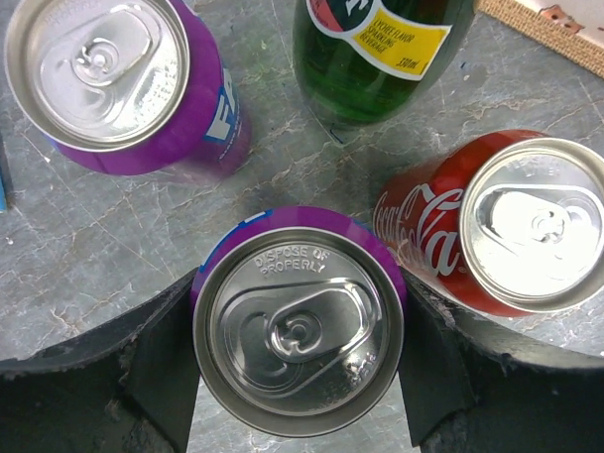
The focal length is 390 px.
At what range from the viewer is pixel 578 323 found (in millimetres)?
232

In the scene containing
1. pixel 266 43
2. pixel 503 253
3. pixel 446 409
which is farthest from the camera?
pixel 266 43

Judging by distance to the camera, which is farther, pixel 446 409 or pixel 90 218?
pixel 90 218

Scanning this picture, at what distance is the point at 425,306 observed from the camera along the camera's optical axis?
0.345 ft

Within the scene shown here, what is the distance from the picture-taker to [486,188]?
0.382ft

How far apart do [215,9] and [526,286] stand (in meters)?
0.214

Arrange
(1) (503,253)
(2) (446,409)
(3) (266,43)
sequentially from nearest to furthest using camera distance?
(2) (446,409), (1) (503,253), (3) (266,43)

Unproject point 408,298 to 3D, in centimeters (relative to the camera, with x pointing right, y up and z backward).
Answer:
(3.3, -2.2, -11.9)

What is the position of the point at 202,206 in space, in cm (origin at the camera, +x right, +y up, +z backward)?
(-5.8, 1.2, -22.7)

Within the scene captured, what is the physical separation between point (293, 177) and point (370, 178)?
4.5 cm

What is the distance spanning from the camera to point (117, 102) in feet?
0.373

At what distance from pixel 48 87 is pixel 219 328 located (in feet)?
0.286

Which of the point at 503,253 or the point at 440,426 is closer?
the point at 440,426

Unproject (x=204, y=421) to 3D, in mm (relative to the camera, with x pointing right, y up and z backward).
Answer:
(-59, -118, -232)

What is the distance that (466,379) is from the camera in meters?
0.078

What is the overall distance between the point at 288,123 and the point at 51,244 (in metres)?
0.156

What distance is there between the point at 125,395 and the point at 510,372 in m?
0.075

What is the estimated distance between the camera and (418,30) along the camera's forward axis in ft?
0.356

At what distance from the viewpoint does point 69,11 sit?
112 millimetres

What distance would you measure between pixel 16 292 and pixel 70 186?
71mm

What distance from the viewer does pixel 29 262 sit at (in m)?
0.227

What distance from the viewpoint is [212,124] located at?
132mm

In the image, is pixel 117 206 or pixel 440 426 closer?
pixel 440 426
